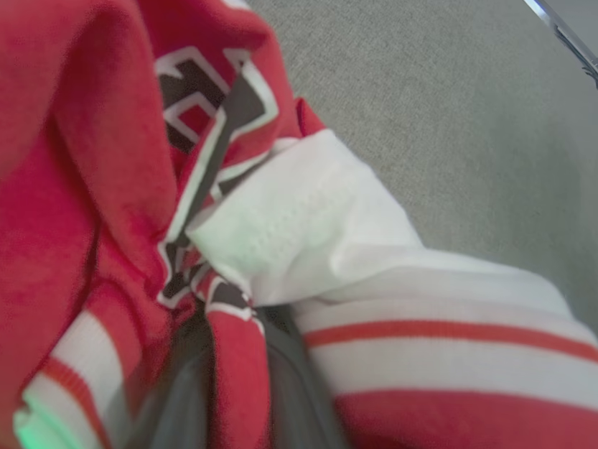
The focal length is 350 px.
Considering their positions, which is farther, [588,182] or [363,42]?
[588,182]

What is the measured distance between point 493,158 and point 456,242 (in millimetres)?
71

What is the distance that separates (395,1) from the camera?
0.208 m

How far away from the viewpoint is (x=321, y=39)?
16.0 cm

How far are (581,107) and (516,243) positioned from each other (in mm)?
183

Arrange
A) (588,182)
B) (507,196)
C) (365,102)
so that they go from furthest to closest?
(588,182) → (507,196) → (365,102)

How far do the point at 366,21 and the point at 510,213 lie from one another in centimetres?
12.4

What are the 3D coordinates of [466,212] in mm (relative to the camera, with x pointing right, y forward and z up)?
(78, 179, 5)

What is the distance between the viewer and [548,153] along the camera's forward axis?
250 millimetres

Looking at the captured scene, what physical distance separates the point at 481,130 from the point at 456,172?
45 mm

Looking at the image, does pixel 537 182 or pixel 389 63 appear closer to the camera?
pixel 389 63

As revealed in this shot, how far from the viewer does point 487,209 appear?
0.190 m

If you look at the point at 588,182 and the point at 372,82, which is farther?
the point at 588,182

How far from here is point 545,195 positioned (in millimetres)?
231

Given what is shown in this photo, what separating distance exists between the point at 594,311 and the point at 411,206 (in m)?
0.154

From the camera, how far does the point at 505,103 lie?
0.785ft

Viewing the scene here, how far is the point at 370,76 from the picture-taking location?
17.1 centimetres

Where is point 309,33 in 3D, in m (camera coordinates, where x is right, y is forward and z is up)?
(0.004, 0.157, 0.081)

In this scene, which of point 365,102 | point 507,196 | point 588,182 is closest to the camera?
point 365,102

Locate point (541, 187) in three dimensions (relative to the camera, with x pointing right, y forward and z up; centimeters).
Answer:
(14.2, 23.1, 2.1)

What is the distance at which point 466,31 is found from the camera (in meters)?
0.245

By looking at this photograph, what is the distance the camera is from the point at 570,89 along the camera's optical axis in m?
0.306

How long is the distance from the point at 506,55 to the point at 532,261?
148mm
